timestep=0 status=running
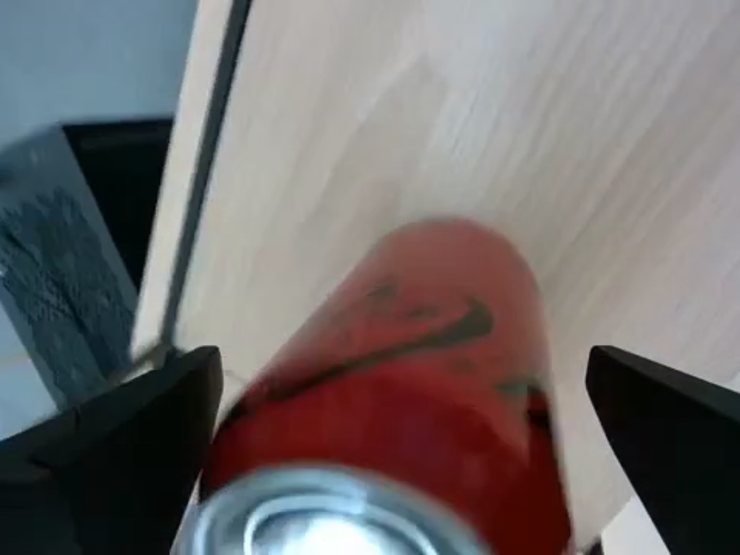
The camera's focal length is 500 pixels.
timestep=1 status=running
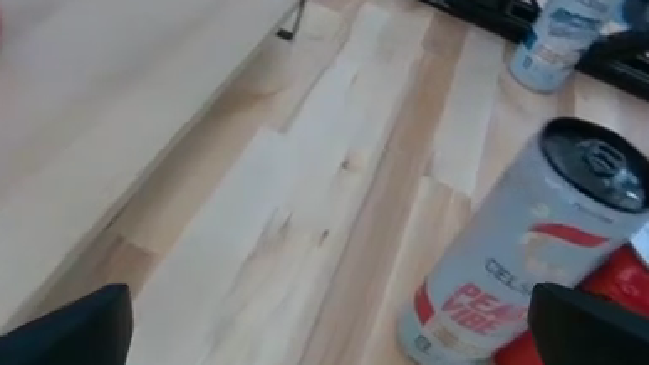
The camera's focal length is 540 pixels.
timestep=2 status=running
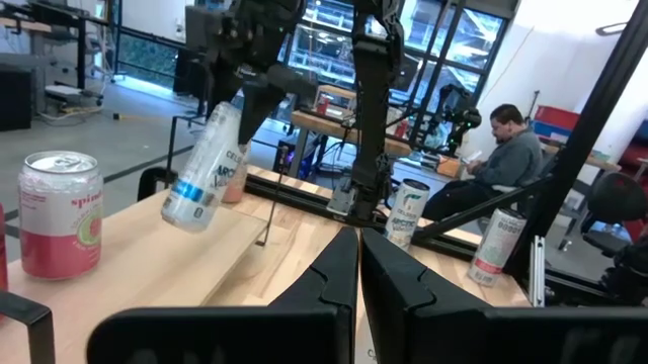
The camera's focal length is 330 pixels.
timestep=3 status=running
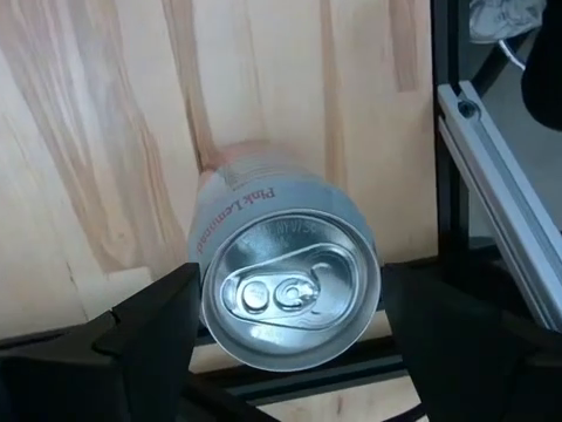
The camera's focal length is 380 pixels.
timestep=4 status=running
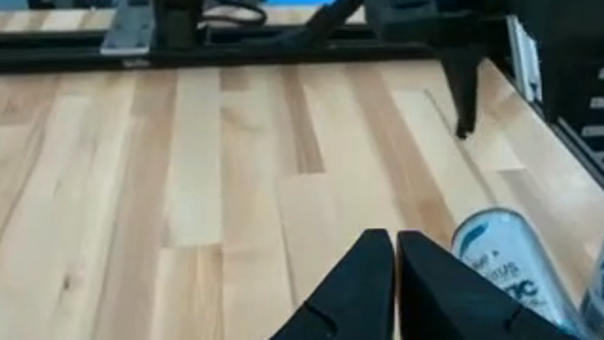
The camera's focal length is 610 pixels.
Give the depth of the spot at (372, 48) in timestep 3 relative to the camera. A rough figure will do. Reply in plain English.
The depth of the spot at (372, 48) in timestep 3 is 21 centimeters.
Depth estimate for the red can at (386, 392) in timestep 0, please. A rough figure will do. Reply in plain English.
The depth of the red can at (386, 392) in timestep 0 is 8 centimeters.
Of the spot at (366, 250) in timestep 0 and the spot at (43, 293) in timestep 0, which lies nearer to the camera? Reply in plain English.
For the spot at (366, 250) in timestep 0 versus the spot at (43, 293) in timestep 0, closer to the camera is the spot at (366, 250) in timestep 0.
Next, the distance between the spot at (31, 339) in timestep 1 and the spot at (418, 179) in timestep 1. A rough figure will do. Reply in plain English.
From the spot at (31, 339) in timestep 1 to the spot at (418, 179) in timestep 1 it is 38 centimeters.
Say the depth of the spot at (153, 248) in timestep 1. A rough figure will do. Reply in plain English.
The spot at (153, 248) in timestep 1 lies at roughly 32 centimeters from the camera.
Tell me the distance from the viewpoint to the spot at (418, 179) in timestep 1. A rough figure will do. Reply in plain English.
Seen from the camera, the spot at (418, 179) in timestep 1 lies at a depth of 44 centimeters.
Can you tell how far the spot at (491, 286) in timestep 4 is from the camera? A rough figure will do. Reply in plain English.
Along the camera's viewing axis, the spot at (491, 286) in timestep 4 is 8 centimeters out.
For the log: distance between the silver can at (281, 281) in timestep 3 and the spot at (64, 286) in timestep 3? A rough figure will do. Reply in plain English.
The silver can at (281, 281) in timestep 3 and the spot at (64, 286) in timestep 3 sit about 17 centimeters from each other.
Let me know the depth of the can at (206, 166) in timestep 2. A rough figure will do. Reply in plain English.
The photo places the can at (206, 166) in timestep 2 at a depth of 38 centimeters.
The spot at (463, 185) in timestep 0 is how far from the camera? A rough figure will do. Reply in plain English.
The camera is separated from the spot at (463, 185) in timestep 0 by 17 centimeters.
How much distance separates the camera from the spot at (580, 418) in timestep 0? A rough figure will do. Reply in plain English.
The photo places the spot at (580, 418) in timestep 0 at a depth of 18 centimeters.
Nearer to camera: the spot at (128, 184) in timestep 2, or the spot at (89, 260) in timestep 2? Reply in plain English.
Comparing the spot at (128, 184) in timestep 2 with the spot at (89, 260) in timestep 2, the nearer to the camera is the spot at (89, 260) in timestep 2.
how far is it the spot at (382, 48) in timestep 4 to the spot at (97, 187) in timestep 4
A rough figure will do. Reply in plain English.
In the real scene, the spot at (382, 48) in timestep 4 and the spot at (97, 187) in timestep 4 are separated by 38 centimeters, point to point.
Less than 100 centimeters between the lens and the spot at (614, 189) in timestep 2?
no
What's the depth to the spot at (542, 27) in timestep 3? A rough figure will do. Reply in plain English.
The photo places the spot at (542, 27) in timestep 3 at a depth of 23 centimeters.
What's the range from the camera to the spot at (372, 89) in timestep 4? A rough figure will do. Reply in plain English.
Looking through the camera, the spot at (372, 89) in timestep 4 is about 69 centimeters away.
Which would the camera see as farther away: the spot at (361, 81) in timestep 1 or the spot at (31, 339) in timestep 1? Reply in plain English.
Seen from the camera, of the spot at (361, 81) in timestep 1 and the spot at (31, 339) in timestep 1 the further one is the spot at (361, 81) in timestep 1.
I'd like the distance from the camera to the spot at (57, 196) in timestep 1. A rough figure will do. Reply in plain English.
Seen from the camera, the spot at (57, 196) in timestep 1 lies at a depth of 27 centimeters.
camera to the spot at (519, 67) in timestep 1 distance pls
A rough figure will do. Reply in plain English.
The spot at (519, 67) in timestep 1 is at a depth of 60 centimeters.
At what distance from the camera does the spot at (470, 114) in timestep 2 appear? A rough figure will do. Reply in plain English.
In camera coordinates, the spot at (470, 114) in timestep 2 has a depth of 231 centimeters.
